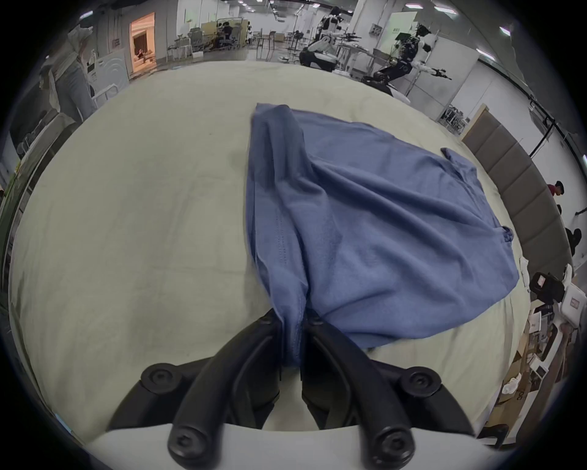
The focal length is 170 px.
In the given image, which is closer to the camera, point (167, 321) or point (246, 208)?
point (167, 321)

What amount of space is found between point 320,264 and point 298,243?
0.071 ft

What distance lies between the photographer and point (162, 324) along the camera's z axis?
0.080m

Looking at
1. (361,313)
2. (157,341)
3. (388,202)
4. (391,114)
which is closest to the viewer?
(157,341)

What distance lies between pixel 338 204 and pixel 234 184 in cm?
9.3

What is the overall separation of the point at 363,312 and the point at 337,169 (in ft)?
0.422

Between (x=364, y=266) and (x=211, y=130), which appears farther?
(x=211, y=130)

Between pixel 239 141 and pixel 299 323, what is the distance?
0.601 ft

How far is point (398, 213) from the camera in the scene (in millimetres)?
151

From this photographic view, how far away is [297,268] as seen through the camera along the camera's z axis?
116 millimetres

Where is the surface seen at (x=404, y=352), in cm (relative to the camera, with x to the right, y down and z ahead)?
(10.1, 10.7, 11.3)

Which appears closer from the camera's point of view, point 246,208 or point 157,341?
point 157,341

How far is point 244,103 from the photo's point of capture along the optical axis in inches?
8.66

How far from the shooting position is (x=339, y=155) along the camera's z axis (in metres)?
0.181

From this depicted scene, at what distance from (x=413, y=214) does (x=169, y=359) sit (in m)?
0.254

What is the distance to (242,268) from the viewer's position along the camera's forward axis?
109mm

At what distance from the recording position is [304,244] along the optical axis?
0.122 m

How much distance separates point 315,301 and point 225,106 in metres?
0.288

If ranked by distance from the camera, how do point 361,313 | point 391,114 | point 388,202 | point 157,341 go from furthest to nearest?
point 391,114 → point 388,202 → point 361,313 → point 157,341

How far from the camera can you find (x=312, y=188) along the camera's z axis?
0.139m

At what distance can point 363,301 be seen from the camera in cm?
12.2

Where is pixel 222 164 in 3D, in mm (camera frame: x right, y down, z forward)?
(-68, -67, 147)

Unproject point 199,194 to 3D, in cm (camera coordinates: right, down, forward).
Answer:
(-7.8, -3.5, 12.8)
